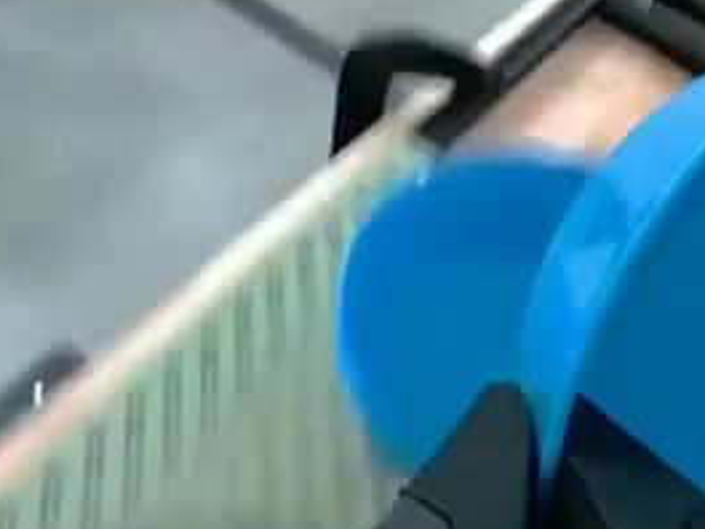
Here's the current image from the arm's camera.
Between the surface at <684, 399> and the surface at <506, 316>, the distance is 15.4 cm.
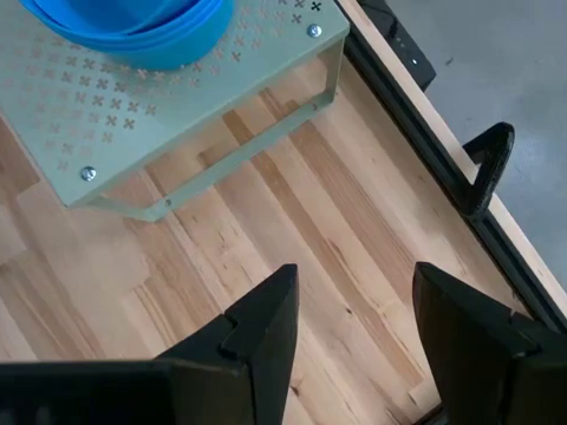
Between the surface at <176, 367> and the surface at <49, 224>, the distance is 41.3 cm.
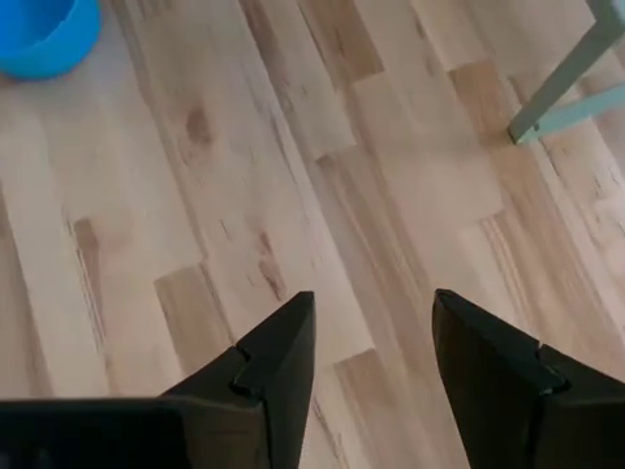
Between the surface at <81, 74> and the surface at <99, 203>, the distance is 11.1 cm.
